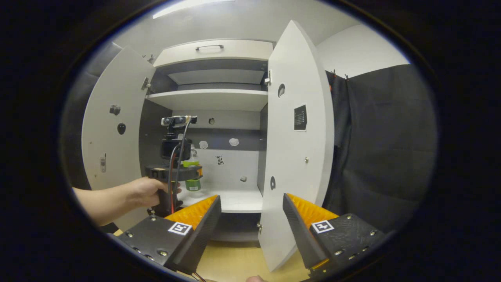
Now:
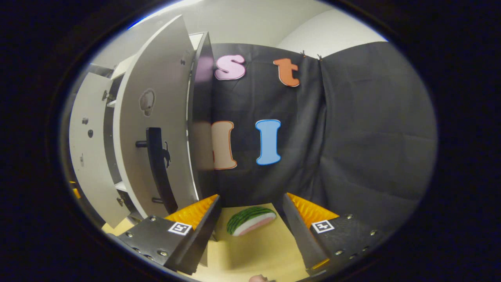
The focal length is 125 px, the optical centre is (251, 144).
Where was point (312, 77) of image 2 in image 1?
[342, 97]
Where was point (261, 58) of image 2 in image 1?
hidden
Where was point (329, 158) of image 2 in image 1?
[350, 170]
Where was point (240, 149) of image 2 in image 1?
hidden
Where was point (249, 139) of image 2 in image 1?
hidden
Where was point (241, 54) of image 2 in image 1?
hidden
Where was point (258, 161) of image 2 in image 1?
hidden
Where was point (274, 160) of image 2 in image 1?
hidden
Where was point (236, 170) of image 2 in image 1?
hidden
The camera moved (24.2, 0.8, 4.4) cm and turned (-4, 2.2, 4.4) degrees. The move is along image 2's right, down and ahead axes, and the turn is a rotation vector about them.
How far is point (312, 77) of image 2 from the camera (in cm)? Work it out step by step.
In image 1: (342, 97)
Lens distortion: too large to triangulate
Estimated depth ≈ 76.4 cm
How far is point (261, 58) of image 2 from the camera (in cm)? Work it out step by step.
In image 1: hidden, so can't triangulate
Estimated depth ≈ 69.1 cm
